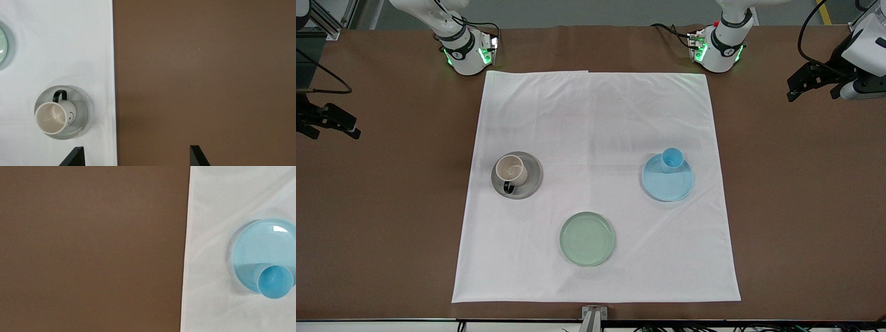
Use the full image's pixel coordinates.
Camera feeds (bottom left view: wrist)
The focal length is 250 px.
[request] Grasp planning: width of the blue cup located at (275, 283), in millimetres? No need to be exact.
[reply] 79
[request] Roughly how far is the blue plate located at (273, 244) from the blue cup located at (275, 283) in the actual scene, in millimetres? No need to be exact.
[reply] 96
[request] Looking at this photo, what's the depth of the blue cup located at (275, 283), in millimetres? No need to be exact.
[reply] 587
